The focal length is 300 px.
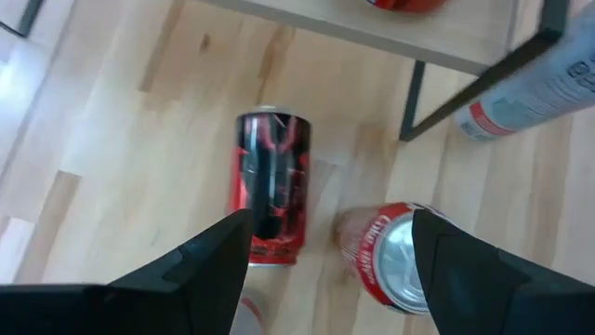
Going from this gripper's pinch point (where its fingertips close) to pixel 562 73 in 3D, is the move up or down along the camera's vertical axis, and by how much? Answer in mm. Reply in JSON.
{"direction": "up", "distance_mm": 76}

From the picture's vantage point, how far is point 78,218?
27.4cm

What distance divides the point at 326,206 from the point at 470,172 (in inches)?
5.60

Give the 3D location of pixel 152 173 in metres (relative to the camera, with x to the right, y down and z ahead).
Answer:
(-0.138, 0.003, 0.282)

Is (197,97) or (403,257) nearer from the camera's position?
(403,257)

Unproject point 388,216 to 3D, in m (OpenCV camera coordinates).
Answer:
(0.047, 0.025, 0.162)

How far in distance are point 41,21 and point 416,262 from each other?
40.5 cm

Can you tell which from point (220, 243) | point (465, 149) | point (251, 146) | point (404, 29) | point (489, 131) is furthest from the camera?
point (465, 149)

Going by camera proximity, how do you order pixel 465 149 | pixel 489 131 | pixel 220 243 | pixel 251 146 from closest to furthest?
pixel 220 243 < pixel 251 146 < pixel 489 131 < pixel 465 149

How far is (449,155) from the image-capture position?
28.8cm

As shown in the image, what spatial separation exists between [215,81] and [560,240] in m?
0.36

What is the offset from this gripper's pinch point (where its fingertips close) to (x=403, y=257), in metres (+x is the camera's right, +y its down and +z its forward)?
(0.041, 0.024, 0.039)

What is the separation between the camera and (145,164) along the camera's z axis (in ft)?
0.93

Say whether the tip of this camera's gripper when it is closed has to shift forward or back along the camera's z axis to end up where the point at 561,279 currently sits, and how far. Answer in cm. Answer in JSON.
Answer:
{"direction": "back", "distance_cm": 5.0}

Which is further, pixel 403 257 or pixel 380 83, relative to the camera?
pixel 380 83

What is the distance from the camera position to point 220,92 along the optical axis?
0.966 ft

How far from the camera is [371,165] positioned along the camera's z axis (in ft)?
0.94

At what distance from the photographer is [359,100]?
29.5 cm

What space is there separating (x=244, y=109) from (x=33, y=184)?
209 millimetres

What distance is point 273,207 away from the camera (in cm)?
21.8

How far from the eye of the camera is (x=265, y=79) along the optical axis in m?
0.30

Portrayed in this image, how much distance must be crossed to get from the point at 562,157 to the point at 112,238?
43.2 centimetres

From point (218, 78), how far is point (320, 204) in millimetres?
158

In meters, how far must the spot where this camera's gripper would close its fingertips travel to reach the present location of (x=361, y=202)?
0.18

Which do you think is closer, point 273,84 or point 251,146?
point 251,146

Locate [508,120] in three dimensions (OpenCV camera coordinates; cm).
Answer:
(16.3, -3.9, 23.4)

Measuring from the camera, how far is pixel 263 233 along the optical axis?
214 millimetres
